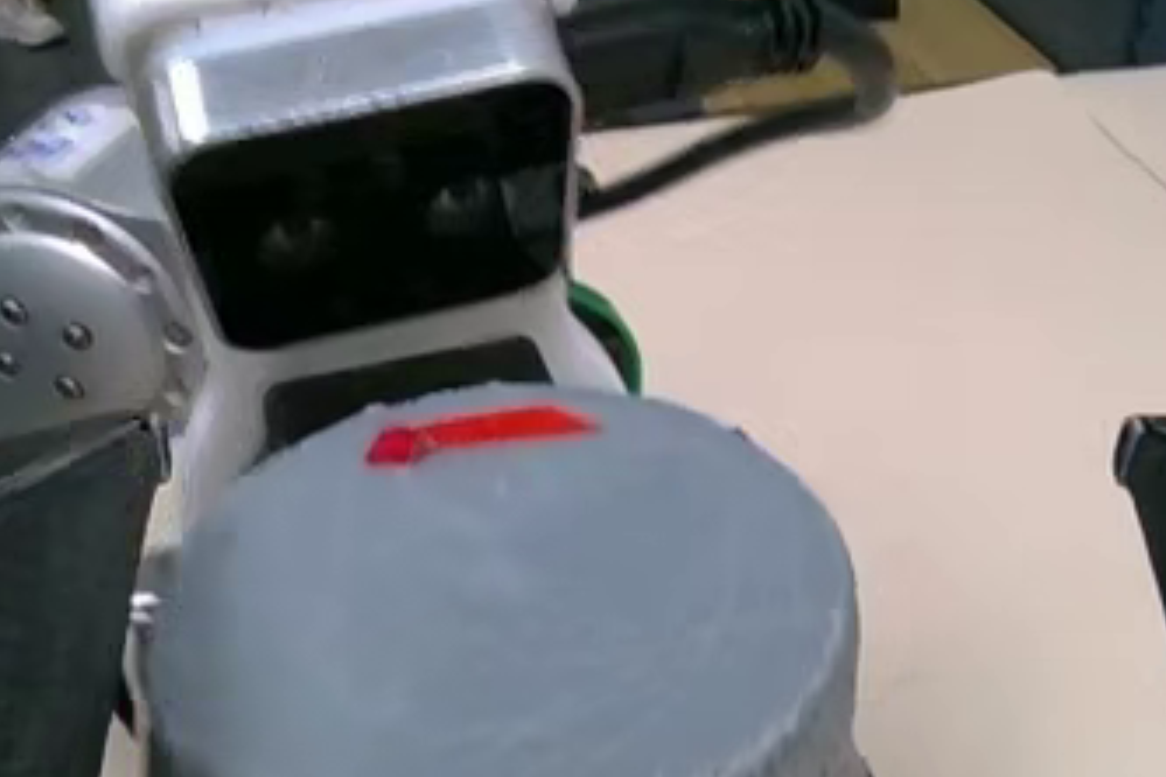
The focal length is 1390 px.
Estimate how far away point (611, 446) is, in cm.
10.4
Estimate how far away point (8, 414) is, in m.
0.253
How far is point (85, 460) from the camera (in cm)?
8.4
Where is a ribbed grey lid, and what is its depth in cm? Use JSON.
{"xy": [498, 698], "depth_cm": 8.1}
